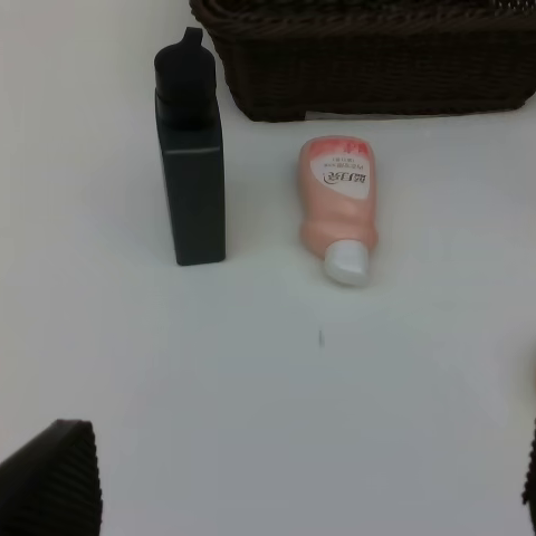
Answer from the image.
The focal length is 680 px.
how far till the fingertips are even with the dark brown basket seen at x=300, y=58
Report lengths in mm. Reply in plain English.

The along-axis distance from the fingertips to the dark brown basket seen at x=300, y=58 works out to 393 millimeters.

